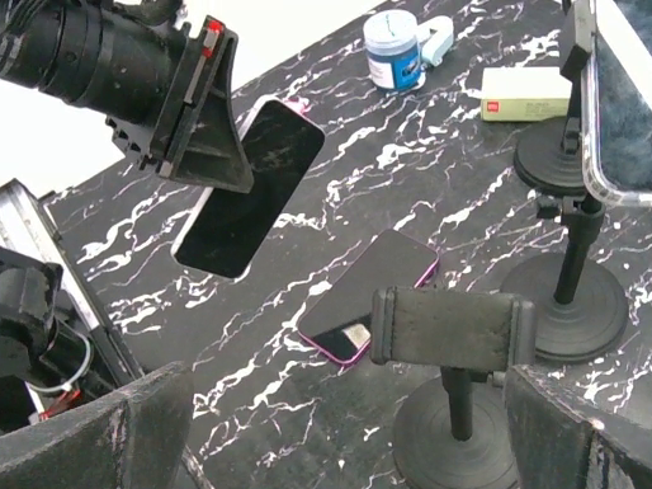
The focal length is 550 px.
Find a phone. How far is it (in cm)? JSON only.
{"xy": [234, 216], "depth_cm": 43.3}
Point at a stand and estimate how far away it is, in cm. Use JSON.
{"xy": [454, 457], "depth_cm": 42.4}
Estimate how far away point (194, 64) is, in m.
0.311
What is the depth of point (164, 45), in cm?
31.3
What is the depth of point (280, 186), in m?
0.438
